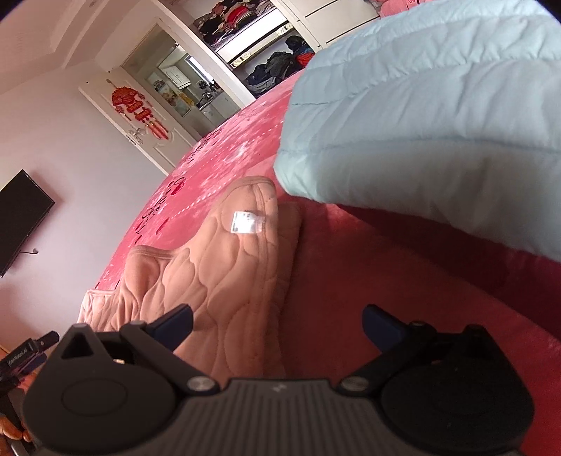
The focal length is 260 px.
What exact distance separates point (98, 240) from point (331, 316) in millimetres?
1968

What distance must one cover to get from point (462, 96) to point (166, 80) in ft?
17.259

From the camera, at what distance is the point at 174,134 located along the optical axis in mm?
2519

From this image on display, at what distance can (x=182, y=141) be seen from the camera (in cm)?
258.1

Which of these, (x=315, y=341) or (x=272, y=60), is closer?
(x=315, y=341)

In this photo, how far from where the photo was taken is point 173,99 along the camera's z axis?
377.1 centimetres

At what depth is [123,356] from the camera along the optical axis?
0.075m

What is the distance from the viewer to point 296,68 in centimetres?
185.8

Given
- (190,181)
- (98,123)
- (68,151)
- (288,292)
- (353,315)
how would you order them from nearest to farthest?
(353,315) → (288,292) → (190,181) → (68,151) → (98,123)

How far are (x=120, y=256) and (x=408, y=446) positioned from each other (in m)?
0.874

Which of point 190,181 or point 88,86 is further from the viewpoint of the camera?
point 88,86

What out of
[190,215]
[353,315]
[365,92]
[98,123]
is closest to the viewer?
[365,92]

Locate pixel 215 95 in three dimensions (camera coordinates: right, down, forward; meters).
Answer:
(-1.353, -3.145, 4.743)

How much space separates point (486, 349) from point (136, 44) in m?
3.262

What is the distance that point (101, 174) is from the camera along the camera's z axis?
5.724 ft

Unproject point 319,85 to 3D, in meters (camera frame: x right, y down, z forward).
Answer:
(0.029, -0.120, 0.168)

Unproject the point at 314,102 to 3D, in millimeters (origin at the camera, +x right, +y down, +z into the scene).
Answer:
(24, -102, 166)

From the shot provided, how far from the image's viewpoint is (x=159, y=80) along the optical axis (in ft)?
11.928

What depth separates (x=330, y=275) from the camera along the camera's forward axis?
0.588ft

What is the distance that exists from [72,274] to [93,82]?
192.5cm

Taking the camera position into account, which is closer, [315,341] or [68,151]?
[315,341]

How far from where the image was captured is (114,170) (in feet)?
6.084

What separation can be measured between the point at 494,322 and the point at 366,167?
99 mm
